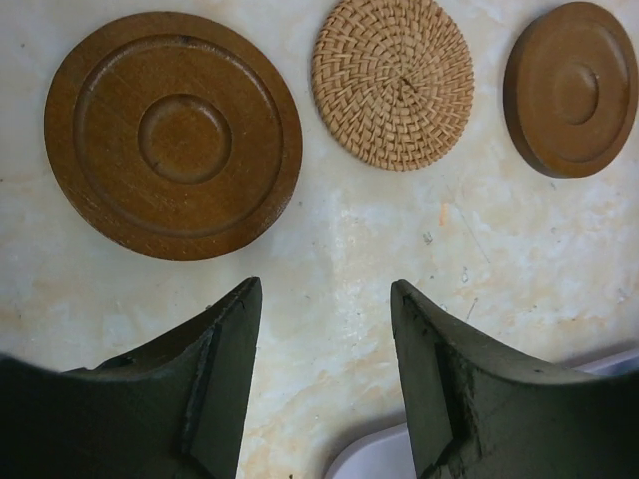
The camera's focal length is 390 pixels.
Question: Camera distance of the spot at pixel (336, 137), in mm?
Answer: The camera is 204 mm from the spot at pixel (336, 137).

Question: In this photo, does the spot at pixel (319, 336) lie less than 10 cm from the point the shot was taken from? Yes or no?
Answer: No

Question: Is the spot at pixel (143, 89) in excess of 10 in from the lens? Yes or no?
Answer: No

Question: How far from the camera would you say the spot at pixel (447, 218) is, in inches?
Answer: Approximately 9.4 in.

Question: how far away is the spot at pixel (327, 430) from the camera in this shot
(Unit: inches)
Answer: The camera is 9.0 in from the spot at pixel (327, 430).

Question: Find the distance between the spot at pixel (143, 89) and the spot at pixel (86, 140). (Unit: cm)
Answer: I get 3.2 cm.

